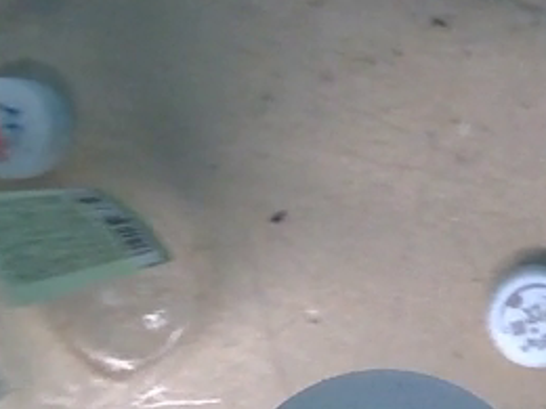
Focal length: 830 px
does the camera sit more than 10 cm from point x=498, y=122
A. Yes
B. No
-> A. Yes
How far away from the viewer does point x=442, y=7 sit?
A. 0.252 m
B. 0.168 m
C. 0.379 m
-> A. 0.252 m
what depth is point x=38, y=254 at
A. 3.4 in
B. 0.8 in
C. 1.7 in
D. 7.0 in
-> D. 7.0 in
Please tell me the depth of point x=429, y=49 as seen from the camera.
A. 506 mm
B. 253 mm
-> B. 253 mm
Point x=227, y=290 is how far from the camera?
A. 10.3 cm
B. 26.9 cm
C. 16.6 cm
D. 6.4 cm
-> B. 26.9 cm
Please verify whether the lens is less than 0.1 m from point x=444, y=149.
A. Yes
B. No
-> B. No
